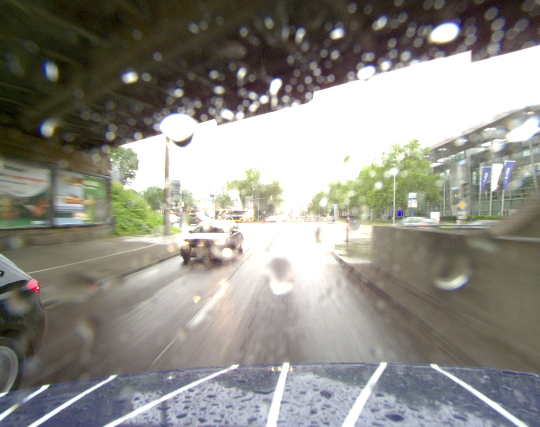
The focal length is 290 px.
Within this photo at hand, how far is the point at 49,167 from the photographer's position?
12621mm

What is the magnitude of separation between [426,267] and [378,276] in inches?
95.4

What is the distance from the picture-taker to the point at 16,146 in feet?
39.0

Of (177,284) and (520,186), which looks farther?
(520,186)

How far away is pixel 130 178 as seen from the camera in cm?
5162

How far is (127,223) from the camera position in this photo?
21.4 metres

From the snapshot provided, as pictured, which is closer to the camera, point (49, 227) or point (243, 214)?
point (49, 227)

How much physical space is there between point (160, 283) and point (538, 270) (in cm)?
736

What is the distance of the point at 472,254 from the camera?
10.5 feet

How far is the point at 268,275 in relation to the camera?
26.8ft

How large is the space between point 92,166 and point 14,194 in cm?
493

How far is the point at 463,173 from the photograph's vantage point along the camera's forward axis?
6755 centimetres

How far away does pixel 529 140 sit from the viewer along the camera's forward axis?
50663 millimetres

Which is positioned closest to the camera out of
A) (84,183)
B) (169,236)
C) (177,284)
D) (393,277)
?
(393,277)

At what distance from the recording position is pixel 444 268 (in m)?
3.78

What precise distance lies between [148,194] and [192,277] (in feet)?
248

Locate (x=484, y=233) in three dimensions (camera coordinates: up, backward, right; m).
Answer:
(-0.63, -8.47, 6.63)

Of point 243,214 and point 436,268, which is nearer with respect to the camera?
point 436,268

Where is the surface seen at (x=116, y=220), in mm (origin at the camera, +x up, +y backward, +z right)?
(-479, -19831, -10088)

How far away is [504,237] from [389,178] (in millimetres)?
54465

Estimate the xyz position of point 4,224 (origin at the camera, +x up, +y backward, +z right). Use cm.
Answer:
(-42, -1128, -977)

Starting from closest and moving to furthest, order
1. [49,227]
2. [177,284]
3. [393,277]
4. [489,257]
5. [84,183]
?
[489,257], [393,277], [177,284], [49,227], [84,183]

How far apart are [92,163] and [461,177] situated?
77.4 m
